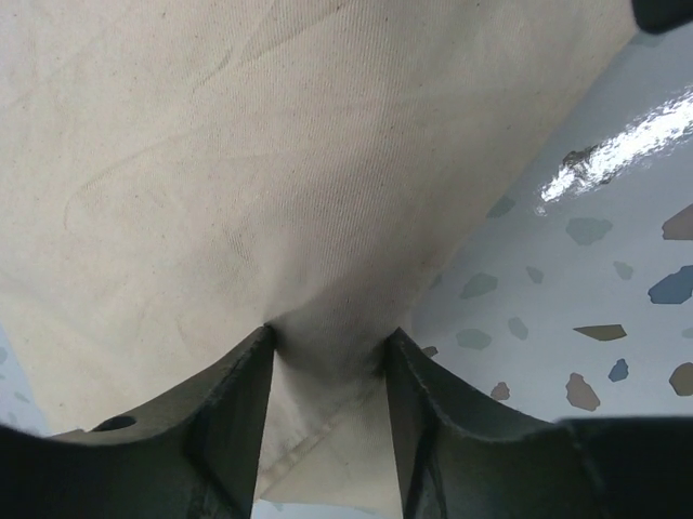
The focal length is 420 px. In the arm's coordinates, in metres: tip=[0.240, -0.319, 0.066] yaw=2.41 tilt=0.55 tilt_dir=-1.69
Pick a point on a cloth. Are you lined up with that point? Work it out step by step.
Cloth: pixel (271, 162)
Spot straight below the gripper: (330, 332)
Offset right in the image ≈ -0.020 m
Offset up in the image ≈ 0.057 m
Image right, in the arm's axes = (cos(yaw), sin(yaw)) = (cos(2.41), sin(2.41)) = (-0.744, 0.668)
Image up, in the arm's axes = (-sin(yaw), cos(yaw)) = (-0.668, -0.744)
Move = offset right × image right + offset up × image up = -0.020 × (-0.744, 0.668) + 0.057 × (-0.668, -0.744) = (-0.023, -0.056) m
Goal = tip + move = (0.240, -0.319) + (-0.023, -0.056) = (0.217, -0.375) m
Length of the move = √((-0.023)² + (-0.056)²) = 0.061 m
Lined up (within 0.02 m)? 0.061 ≥ 0.02, so no
